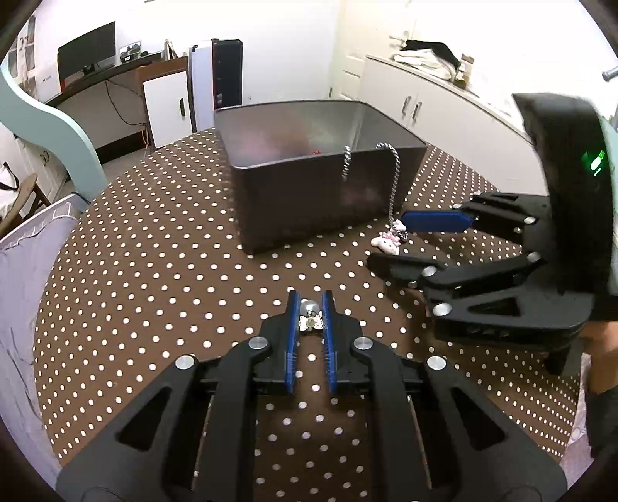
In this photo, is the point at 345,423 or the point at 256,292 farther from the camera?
the point at 256,292

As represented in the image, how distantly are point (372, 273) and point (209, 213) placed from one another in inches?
5.12

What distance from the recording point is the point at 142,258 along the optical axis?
141 millimetres

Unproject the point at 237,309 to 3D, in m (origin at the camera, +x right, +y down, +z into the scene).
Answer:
(-0.043, 0.041, 0.130)

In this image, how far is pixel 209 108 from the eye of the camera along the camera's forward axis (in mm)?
1263

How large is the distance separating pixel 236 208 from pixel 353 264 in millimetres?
85

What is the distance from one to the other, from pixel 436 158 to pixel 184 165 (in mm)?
324

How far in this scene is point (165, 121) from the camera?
109.5cm

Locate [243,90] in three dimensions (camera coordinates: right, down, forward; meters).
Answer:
(-0.587, -1.288, 1.729)

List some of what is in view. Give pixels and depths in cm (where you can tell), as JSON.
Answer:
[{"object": "dark metal box", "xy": [309, 181], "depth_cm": 12.8}, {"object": "small pearl earring", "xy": [309, 314], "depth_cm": 12.6}, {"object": "grey cushion", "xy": [23, 278]}]

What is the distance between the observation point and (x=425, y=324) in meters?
0.14

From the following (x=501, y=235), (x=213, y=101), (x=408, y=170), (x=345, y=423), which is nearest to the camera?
(x=345, y=423)

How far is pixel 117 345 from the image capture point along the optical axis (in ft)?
0.32

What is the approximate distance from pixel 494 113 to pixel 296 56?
5.876 feet

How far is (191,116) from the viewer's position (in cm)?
118.7

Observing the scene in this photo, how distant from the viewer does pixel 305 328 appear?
0.404ft

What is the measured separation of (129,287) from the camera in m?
0.12

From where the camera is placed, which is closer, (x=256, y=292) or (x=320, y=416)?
(x=320, y=416)
